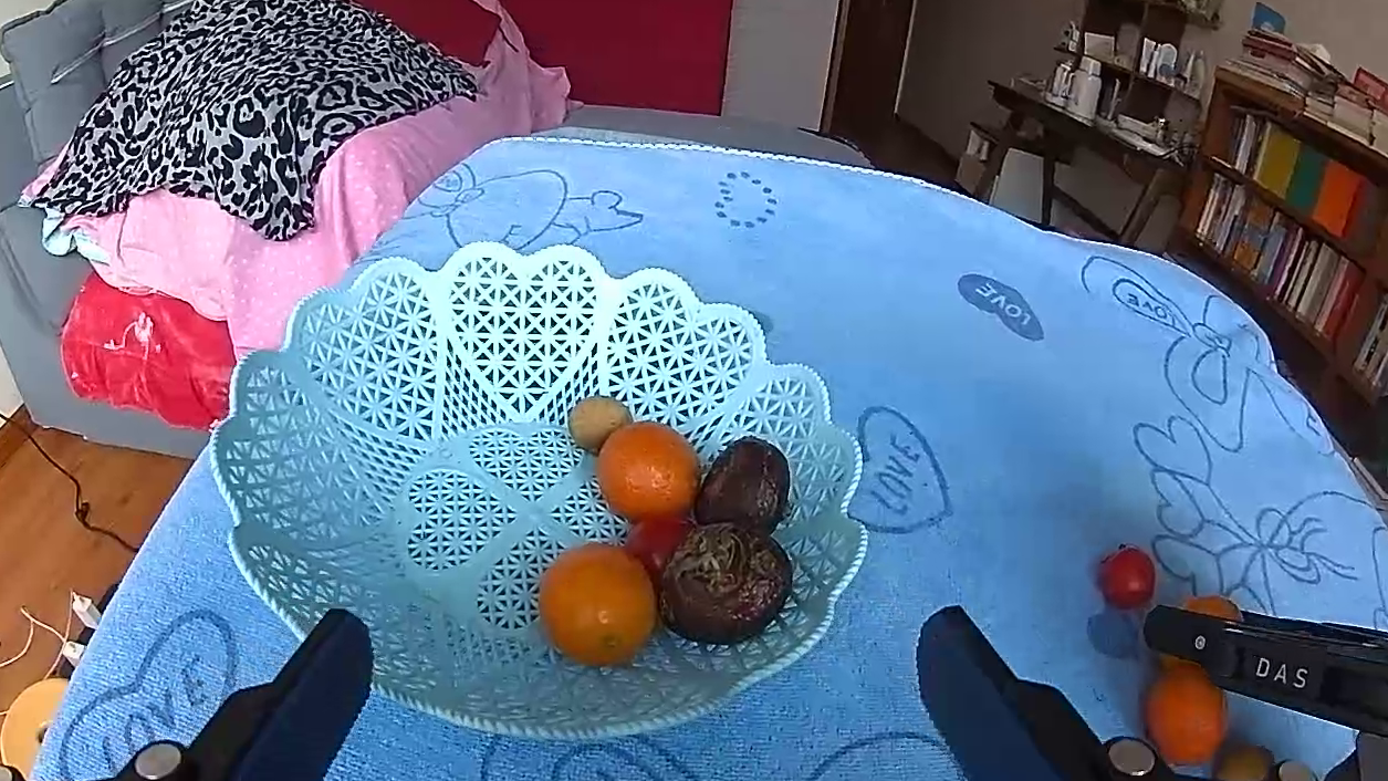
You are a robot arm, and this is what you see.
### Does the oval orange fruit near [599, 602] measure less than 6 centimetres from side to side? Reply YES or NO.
YES

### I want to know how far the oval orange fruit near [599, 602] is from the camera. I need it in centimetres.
19.2

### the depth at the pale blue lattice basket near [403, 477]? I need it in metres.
0.253

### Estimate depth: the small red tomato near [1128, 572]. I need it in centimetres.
23.3

